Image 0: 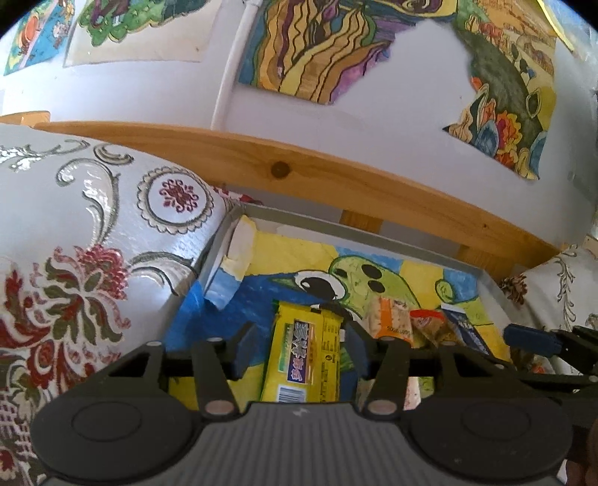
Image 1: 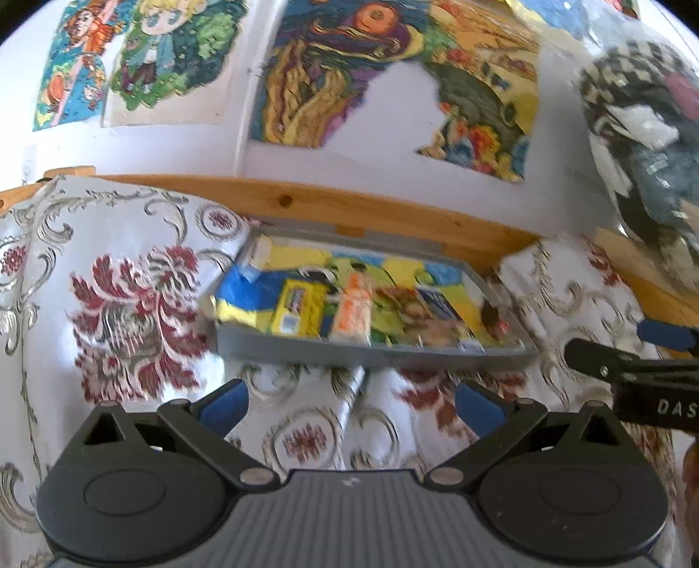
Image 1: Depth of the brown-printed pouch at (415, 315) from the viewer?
14.4 in
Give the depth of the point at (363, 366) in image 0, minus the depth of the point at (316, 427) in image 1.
-6.0 in
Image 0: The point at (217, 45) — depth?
10.5 in
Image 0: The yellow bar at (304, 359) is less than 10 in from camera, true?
yes
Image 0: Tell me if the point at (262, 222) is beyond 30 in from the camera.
no
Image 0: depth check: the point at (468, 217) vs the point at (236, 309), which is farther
the point at (468, 217)
